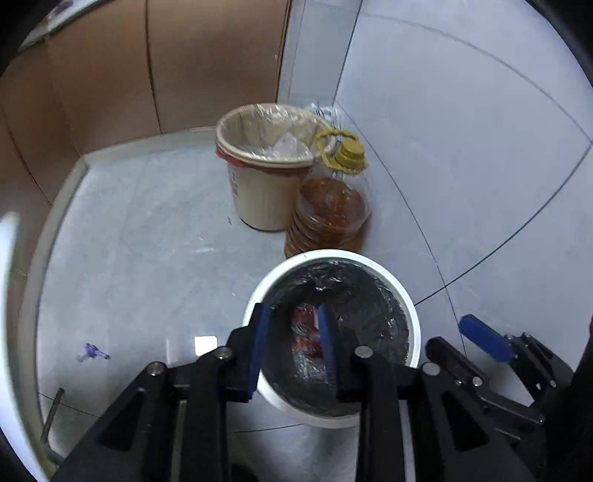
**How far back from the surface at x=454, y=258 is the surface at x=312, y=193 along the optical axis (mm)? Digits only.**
170

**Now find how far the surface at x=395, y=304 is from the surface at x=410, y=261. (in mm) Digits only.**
98

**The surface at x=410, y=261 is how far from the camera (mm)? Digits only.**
373

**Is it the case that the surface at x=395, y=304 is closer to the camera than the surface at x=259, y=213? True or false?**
true

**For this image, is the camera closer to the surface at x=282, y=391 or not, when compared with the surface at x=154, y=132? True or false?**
true

